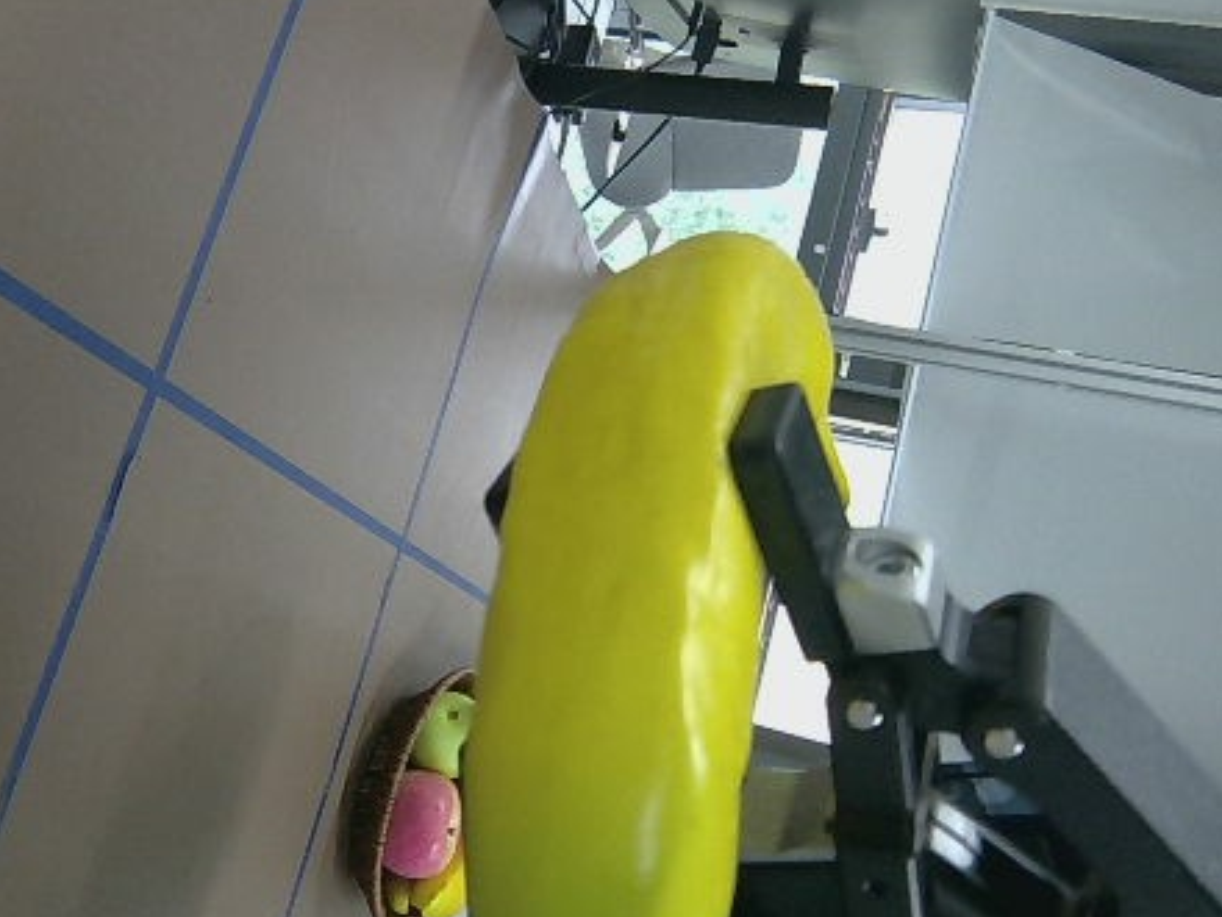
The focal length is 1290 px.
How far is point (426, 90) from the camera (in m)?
0.914
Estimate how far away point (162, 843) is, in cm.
78.0
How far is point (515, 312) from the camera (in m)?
1.190
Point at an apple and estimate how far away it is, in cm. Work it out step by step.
Location: (423, 812)
Opposite edges: (411, 879), (437, 774)
Span in pixels = sqrt((437 - 411)^2 + (879 - 774)^2) = 108 px
Real span: about 8.5 cm
Distance = focal length * real span / span in pixels = 1290 * 8.5 / 108 = 101.5 cm
